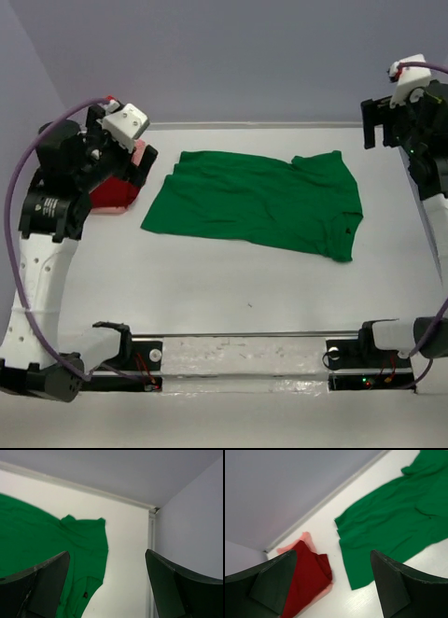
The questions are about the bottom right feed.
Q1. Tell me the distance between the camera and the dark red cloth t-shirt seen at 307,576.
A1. 49.8cm

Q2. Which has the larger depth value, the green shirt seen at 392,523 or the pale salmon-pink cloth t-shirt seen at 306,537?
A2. the pale salmon-pink cloth t-shirt

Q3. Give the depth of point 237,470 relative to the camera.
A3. 42.0cm

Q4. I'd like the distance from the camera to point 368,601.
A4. 45.3cm

